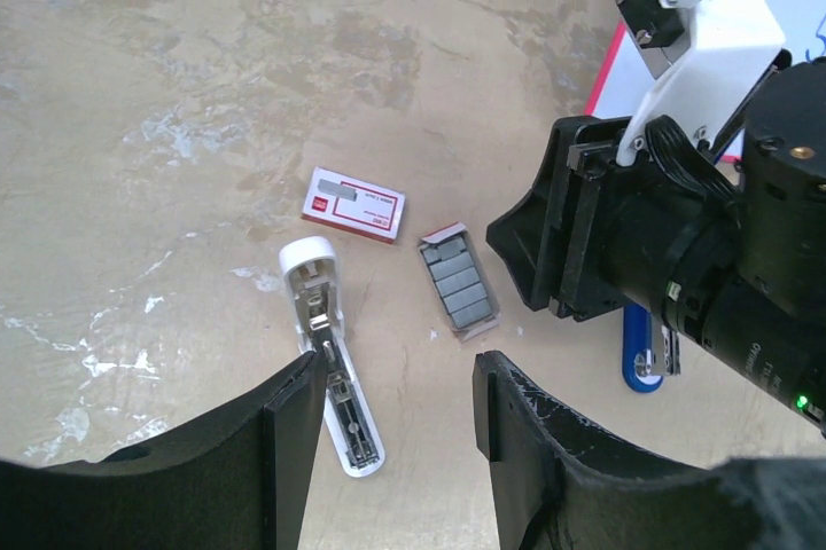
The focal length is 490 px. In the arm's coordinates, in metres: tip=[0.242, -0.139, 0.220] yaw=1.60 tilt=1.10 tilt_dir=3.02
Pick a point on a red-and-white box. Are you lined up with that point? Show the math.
Red-and-white box: at (351, 205)
Spot straight below the gripper: (336, 385)
Gap right in the image: about 0.002 m
Gap up in the image: about 0.125 m
Image right, in the arm's axes = (cos(yaw), sin(yaw)) = (cos(1.60), sin(1.60)) = (-0.029, 1.000)
Image up, in the arm's axes = (-sin(yaw), cos(yaw)) = (-1.000, -0.029)
Move = gap right * image right + gap up * image up = 0.002 * (-0.029, 1.000) + 0.125 * (-1.000, -0.029) = (-0.125, -0.002) m
New position = tip + move = (0.242, -0.139) + (-0.125, -0.002) = (0.117, -0.141) m
Length of the move = sqrt((-0.125)^2 + (-0.002)^2) = 0.125 m
Lined up (within 0.02 m)? 0.125 >= 0.02, so no
